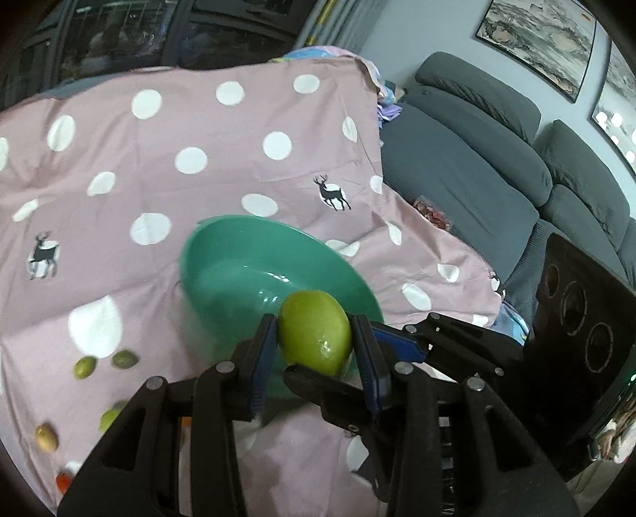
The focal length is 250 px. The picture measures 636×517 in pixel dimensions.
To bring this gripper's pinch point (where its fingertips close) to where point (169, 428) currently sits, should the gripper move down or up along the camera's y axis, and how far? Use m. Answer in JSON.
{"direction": "down", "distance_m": 0.019}

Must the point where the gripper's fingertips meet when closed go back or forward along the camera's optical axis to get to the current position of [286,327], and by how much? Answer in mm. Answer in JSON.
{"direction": "back", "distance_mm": 19}

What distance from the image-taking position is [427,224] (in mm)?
605

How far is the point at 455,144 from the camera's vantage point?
687mm

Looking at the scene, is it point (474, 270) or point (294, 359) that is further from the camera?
point (474, 270)

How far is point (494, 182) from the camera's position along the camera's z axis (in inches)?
25.29

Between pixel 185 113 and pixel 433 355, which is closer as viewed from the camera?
pixel 433 355

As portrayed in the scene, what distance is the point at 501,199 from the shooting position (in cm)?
62.3

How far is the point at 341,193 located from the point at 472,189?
43.9cm

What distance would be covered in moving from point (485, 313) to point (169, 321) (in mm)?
632

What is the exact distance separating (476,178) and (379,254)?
0.497 meters

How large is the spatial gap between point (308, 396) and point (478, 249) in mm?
688

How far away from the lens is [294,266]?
303 millimetres

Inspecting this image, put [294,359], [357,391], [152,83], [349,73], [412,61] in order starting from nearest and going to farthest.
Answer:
[357,391], [294,359], [152,83], [349,73], [412,61]

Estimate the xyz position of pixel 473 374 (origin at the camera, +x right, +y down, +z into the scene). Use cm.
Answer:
(8.6, 6.4, 10.5)

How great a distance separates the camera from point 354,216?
1.865 feet

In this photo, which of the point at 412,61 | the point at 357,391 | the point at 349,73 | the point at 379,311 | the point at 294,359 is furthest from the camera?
the point at 412,61

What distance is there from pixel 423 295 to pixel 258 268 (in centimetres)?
33.1

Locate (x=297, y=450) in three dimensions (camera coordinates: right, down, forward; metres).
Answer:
(-0.019, 0.162, 0.161)

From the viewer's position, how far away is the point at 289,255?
0.991 ft

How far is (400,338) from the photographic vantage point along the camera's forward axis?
0.123 metres

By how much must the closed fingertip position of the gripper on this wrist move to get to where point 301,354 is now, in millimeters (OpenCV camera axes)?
(-8, 9, -25)

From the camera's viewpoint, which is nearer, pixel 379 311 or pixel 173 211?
pixel 379 311

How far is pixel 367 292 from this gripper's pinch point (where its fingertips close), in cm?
15.5

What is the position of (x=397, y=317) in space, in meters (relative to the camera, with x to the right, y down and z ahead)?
(0.125, 0.091, 0.367)

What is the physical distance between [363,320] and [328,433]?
147 mm

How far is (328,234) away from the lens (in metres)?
0.461
